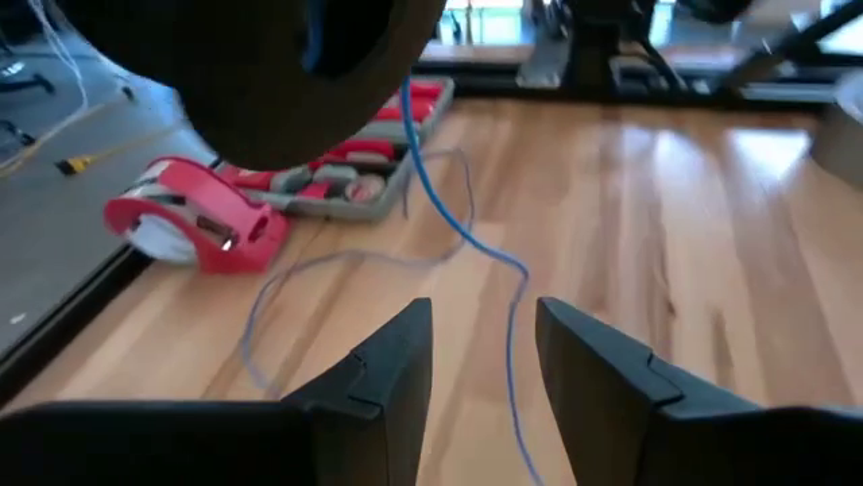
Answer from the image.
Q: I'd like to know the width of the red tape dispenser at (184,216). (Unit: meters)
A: 0.118
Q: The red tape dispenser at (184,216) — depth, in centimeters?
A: 34.2
